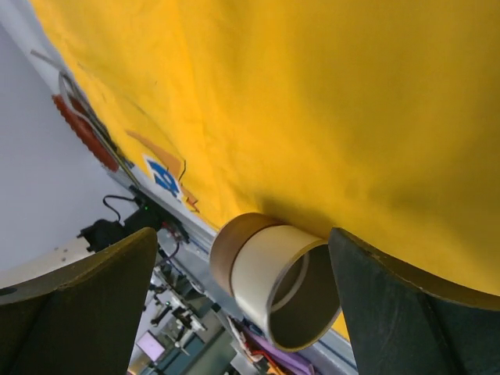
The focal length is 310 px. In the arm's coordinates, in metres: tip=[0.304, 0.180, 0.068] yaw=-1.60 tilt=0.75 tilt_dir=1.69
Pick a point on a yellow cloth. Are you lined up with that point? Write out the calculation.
Yellow cloth: at (318, 115)
Where the gripper would land if it went straight down: (307, 169)
Gap right in the image ≈ -0.001 m
Gap up in the image ≈ 0.040 m
Image right, in the arm's axes = (cos(yaw), sin(yaw)) = (cos(-1.60), sin(-1.60)) = (-0.029, -1.000)
Image up, in the arm's axes = (-sin(yaw), cos(yaw)) = (1.000, -0.029)
Move = gap right × image right + gap up × image up = -0.001 × (-0.029, -1.000) + 0.040 × (1.000, -0.029) = (0.040, 0.000) m
Target = tip + move = (0.304, 0.180) + (0.040, 0.000) = (0.344, 0.180) m
Distance to move = √(0.040² + 0.000²) = 0.040 m
Lined up (within 0.02 m)? 0.040 ≥ 0.02, so no
